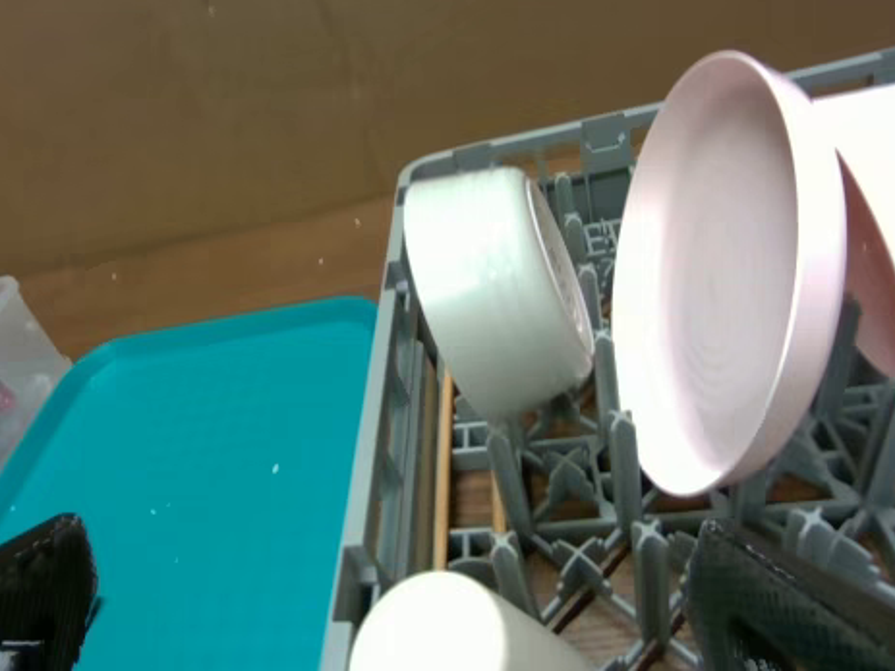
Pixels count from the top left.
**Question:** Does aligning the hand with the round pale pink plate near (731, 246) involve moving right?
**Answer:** Yep

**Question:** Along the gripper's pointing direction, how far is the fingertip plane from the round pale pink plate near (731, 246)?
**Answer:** 0.193 m

